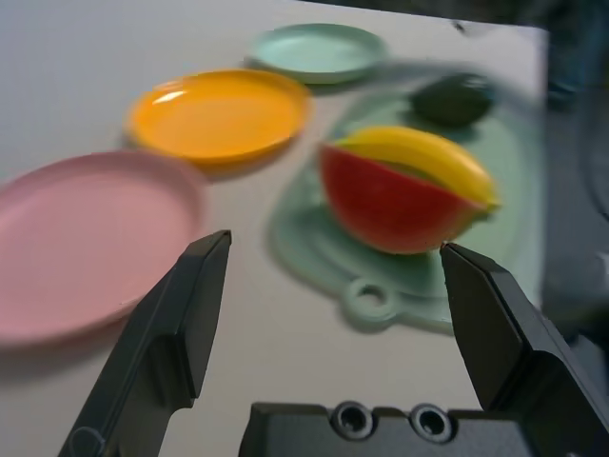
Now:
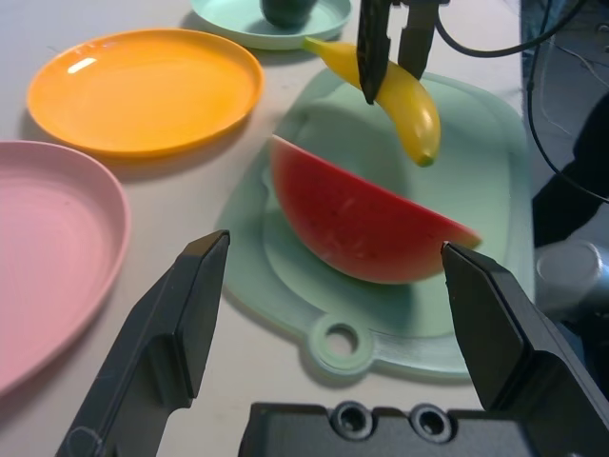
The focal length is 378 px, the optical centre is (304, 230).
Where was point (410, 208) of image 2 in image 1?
[426, 187]
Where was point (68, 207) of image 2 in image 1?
[156, 199]
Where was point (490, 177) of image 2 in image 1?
[506, 180]
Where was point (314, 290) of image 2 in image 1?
[349, 261]
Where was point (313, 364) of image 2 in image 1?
[348, 314]
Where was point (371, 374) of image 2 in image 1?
[396, 324]
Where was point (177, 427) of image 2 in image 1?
[240, 352]
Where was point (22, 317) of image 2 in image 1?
[124, 273]
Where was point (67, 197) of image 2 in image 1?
[154, 192]
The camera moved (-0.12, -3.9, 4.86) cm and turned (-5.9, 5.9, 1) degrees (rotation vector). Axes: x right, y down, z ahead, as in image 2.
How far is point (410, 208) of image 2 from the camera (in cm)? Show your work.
In image 1: (426, 187)
Lens distortion: small
With the camera's turn undone = (426, 187) rotated by (5.9, -5.9, -1) degrees = (385, 147)
Disparity in y = 147 - 208 = -61 px
Pixels from centre = 147 - 230 = -83 px
Depth = (focal length · move down - pixels from centre · move ahead) / disparity = (378 · (-3.9) - (-83) · 4.86) / (-61) = (-1474.2 - (-403.38)) / (-61) = -1070.82 / (-61) = 17.6 cm
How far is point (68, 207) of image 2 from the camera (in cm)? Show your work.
In image 1: (156, 199)
Lens distortion: small
With the camera's turn undone = (156, 199) rotated by (5.9, -5.9, -1) degrees = (106, 160)
Disparity in y = 160 - 207 = -47 px
Pixels from centre = 160 - 230 = -70 px
Depth = (focal length · move down - pixels from centre · move ahead) / disparity = (378 · (-3.9) - (-70) · 4.86) / (-47) = (-1474.2 - (-340.2)) / (-47) = -1134 / (-47) = 24.1 cm
